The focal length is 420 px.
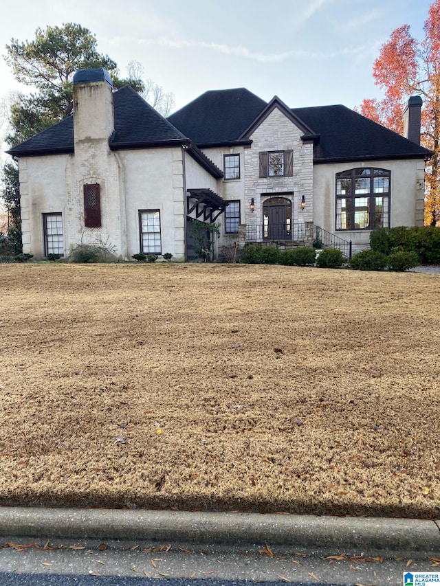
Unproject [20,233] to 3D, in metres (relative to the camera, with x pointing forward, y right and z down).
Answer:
(22.12, -10.61, -3.15)

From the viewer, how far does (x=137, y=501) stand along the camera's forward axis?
2.68 metres

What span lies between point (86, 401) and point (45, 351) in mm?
1744

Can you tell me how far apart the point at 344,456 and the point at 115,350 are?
3.24 m

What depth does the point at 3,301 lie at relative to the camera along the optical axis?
8.42m

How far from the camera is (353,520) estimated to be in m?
2.48

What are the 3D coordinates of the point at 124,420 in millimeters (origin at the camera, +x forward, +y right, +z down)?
(3639, -841, 1115)

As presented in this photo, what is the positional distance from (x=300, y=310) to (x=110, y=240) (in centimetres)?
1109

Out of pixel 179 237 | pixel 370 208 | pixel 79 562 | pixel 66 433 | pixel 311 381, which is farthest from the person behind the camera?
pixel 370 208

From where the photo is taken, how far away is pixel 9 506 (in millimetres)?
2693

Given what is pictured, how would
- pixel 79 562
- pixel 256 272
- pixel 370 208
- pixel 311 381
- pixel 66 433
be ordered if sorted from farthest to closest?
1. pixel 370 208
2. pixel 256 272
3. pixel 311 381
4. pixel 66 433
5. pixel 79 562

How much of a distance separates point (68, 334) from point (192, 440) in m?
3.40

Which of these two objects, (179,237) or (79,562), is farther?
(179,237)

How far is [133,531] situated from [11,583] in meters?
0.66

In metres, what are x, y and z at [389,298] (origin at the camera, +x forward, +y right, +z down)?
(7.92, 3.23, 0.10)

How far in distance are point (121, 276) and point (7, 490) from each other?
28.3 ft

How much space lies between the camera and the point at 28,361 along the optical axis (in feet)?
16.4

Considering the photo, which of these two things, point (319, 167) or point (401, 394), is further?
point (319, 167)

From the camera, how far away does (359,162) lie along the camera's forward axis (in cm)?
2064

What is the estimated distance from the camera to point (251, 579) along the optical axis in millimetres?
2191

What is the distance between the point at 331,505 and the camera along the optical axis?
102 inches

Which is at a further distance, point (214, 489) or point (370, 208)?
point (370, 208)

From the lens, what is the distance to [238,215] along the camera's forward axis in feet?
72.2
